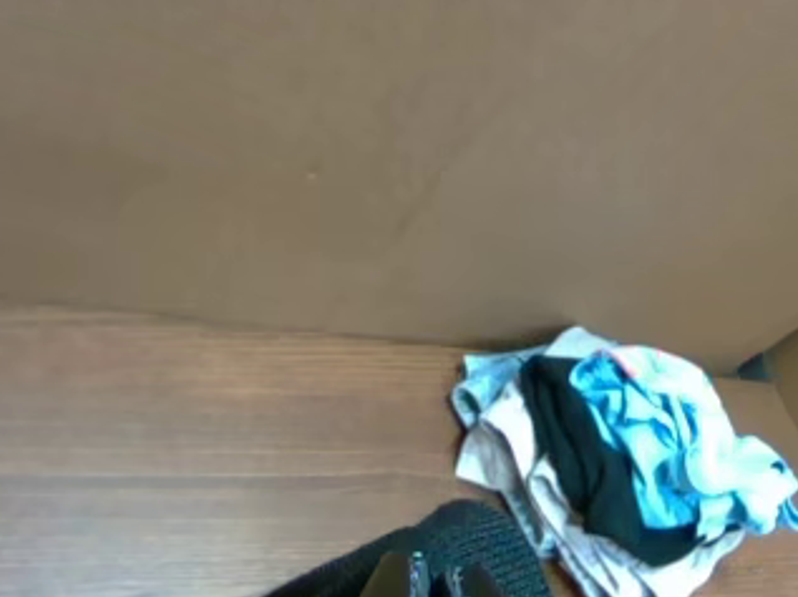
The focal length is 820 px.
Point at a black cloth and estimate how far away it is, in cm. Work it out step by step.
Pixel: (587, 462)
Opposite edges: (524, 367), (663, 562)
Apparent size = √((663 − 524)² + (562 − 367)²) = 239 px
Actual size ≈ 21.9 cm
Depth = focal length × actual size ÷ apparent size = 820 × 21.9 ÷ 239 = 75.1 cm
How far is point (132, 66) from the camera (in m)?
0.513
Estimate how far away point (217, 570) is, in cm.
63.4
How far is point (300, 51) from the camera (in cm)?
52.9
